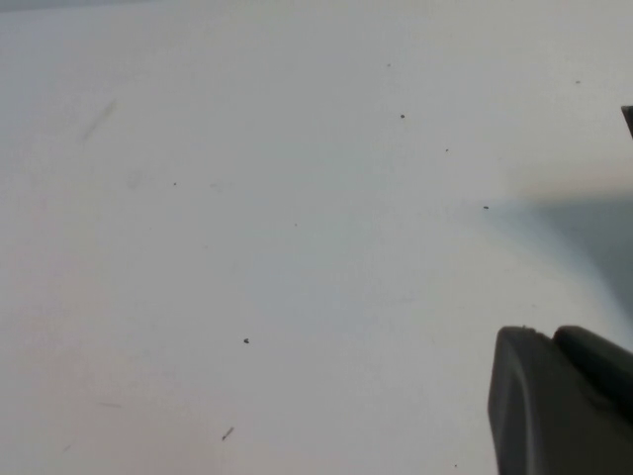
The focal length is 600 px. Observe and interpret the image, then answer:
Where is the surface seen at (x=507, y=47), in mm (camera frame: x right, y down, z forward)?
(140, -143, 433)

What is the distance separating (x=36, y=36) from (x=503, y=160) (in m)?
0.42

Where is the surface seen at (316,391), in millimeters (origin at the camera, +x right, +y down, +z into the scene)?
(2, 64, 263)

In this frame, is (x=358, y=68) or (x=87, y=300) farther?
(x=358, y=68)

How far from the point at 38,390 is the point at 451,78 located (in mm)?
316

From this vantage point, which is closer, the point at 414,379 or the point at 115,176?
the point at 414,379

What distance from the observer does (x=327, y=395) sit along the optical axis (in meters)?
0.26

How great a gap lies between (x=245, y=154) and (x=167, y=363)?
0.15 m

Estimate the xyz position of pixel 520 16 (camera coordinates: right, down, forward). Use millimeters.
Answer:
(160, -176, 462)

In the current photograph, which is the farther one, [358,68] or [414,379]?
[358,68]

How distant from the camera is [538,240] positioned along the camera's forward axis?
305mm

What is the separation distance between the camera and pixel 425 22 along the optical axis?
1.548ft

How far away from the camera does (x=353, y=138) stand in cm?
37.8

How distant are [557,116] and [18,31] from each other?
0.46m

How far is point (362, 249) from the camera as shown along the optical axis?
315mm

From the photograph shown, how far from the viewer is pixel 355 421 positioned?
0.25 m

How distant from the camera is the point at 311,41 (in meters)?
0.47

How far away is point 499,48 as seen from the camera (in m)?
0.43

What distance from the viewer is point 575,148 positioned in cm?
34.8

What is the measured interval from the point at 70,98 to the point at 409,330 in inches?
12.50

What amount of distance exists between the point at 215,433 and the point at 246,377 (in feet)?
0.09
